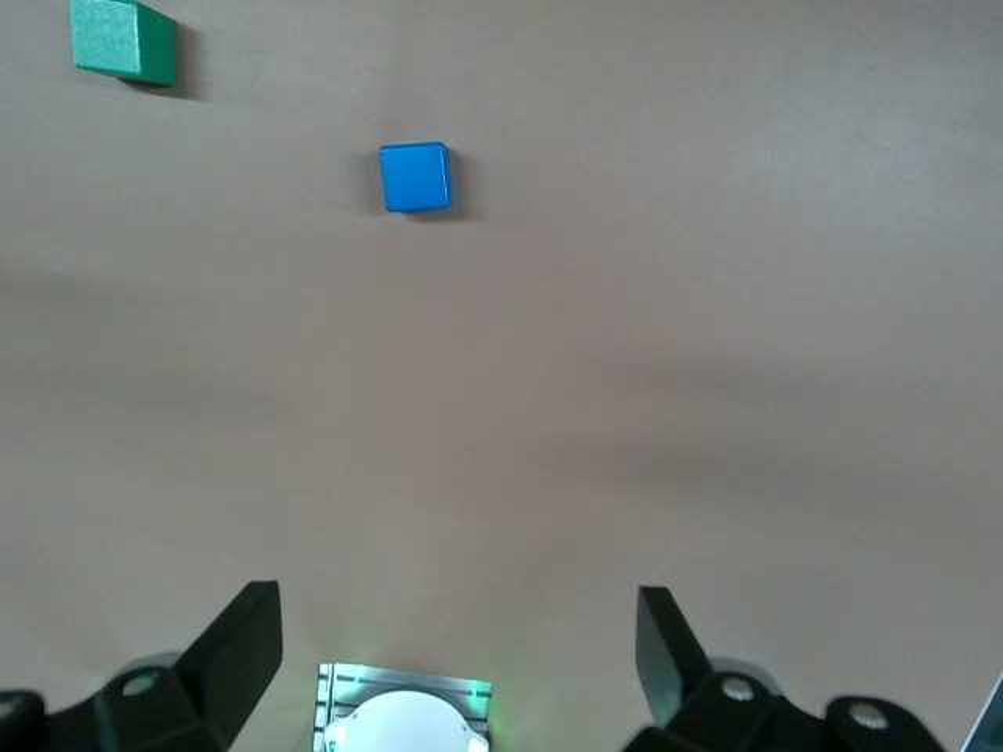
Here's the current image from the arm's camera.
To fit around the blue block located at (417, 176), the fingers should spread 54 mm.
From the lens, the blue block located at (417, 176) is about 472 mm away.
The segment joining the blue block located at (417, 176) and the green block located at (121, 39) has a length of 233 mm.
